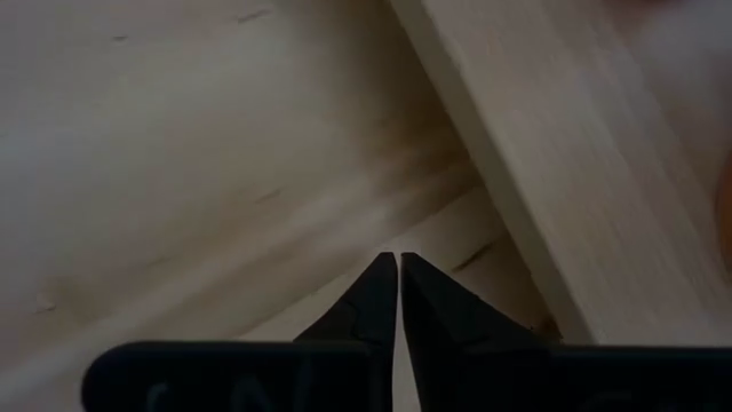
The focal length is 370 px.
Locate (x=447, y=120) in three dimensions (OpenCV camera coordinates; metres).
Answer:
(0.029, -0.033, 0.135)

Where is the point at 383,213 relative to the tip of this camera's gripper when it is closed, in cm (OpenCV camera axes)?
(-0.5, -1.8, 1.5)

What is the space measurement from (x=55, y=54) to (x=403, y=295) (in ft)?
0.374

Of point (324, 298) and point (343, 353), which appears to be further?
point (324, 298)

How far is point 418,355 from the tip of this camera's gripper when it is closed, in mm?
29

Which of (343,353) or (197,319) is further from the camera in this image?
(197,319)

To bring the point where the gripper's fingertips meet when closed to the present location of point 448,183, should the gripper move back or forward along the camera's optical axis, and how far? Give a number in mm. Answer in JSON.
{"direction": "forward", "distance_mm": 24}

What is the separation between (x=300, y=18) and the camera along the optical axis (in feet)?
0.398

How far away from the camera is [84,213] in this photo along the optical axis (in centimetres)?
9.9

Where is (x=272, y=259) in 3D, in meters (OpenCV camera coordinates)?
(-0.029, 0.015, 0.113)

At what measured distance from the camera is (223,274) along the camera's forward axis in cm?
10.8

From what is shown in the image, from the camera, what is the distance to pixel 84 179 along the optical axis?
10.0 centimetres

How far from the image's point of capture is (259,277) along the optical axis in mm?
111

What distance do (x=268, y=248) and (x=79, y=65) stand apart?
72 millimetres

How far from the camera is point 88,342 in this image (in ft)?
0.318

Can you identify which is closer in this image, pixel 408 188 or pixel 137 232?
pixel 137 232

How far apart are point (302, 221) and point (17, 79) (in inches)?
3.29

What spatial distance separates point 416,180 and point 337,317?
0.074 m

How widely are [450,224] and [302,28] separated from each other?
3.29 inches

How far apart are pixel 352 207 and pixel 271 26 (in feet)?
0.209

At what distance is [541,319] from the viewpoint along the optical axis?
142mm

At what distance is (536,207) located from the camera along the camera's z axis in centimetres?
9.2

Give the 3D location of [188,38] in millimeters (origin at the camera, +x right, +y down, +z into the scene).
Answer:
(-54, -52, 110)

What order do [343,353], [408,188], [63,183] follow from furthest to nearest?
[408,188] > [63,183] > [343,353]

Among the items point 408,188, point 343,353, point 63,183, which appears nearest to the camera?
point 343,353

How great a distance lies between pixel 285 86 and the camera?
0.388 feet

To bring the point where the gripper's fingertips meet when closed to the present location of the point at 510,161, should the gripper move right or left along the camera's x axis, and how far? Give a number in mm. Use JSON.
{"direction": "right", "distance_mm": 25}
